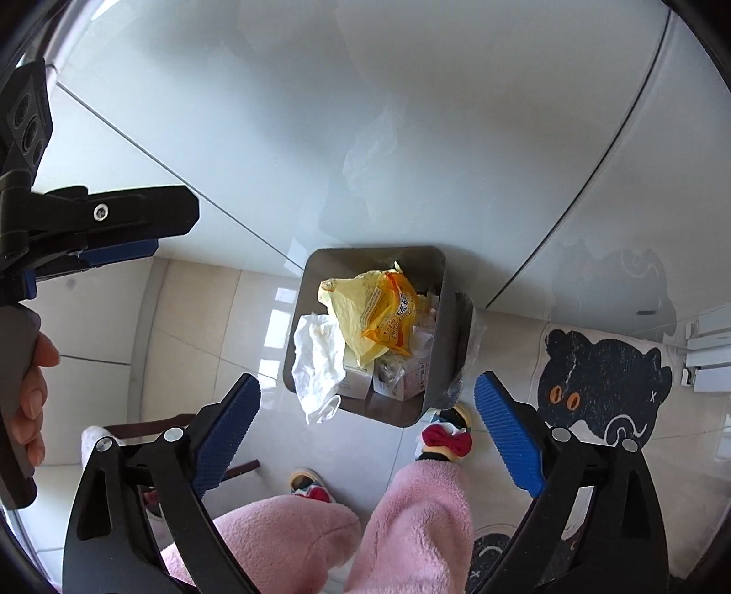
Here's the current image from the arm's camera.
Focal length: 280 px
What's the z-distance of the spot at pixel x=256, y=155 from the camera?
19.6 cm
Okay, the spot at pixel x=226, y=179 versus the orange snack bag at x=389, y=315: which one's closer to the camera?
the spot at pixel x=226, y=179
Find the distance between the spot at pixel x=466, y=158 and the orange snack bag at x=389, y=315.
20.7 cm
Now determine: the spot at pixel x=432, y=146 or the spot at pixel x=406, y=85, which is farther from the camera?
the spot at pixel x=432, y=146
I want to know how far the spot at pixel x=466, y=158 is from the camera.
15.5 cm
